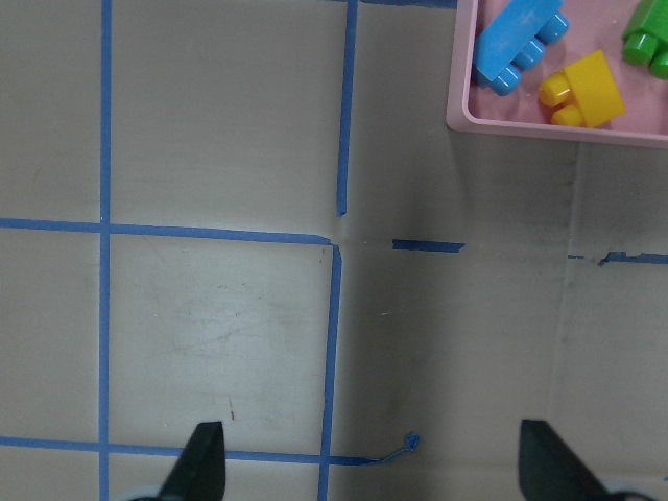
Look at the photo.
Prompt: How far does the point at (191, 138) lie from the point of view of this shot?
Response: 0.487 meters

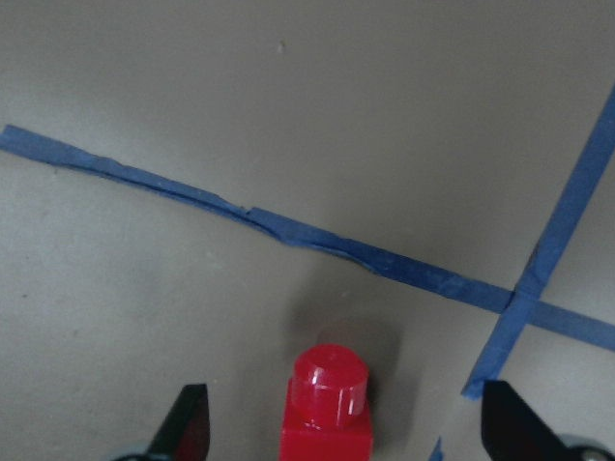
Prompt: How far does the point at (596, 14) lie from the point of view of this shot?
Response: 0.139 meters

